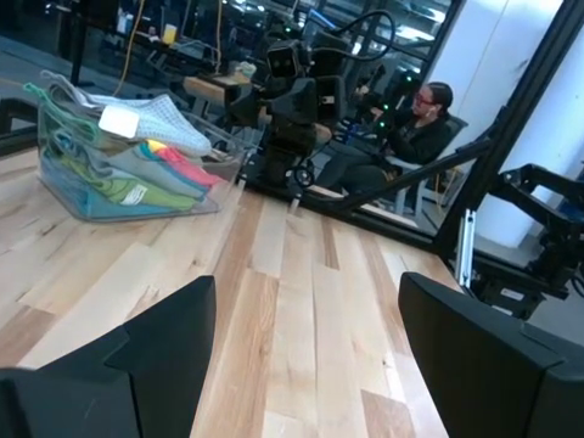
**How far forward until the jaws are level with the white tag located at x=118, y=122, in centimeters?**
about 32.4 cm

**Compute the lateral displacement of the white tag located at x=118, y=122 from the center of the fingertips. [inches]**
left: 6.7 in

